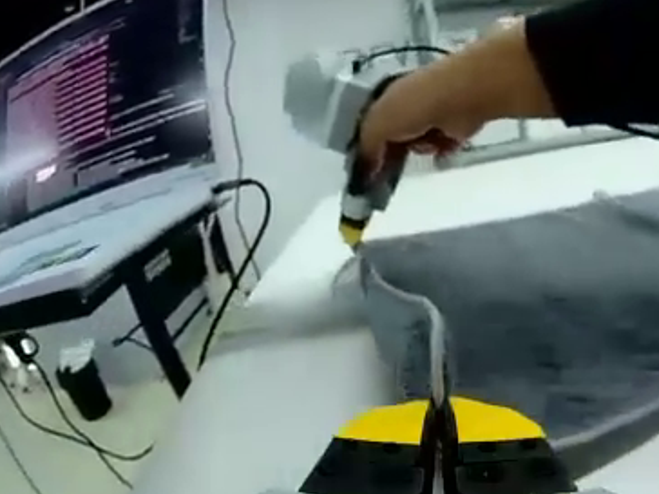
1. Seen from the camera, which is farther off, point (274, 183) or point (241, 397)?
That would be point (274, 183).
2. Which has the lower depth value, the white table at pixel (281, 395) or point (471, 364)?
Point (471, 364) is the nearer one.
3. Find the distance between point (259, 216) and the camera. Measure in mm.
Approximately 2804mm.
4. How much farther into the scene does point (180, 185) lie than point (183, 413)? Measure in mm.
Around 113mm deeper.
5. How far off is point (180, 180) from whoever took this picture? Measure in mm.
The camera is 344mm from point (180, 180).
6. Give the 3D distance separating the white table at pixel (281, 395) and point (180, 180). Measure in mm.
My estimate is 221mm.
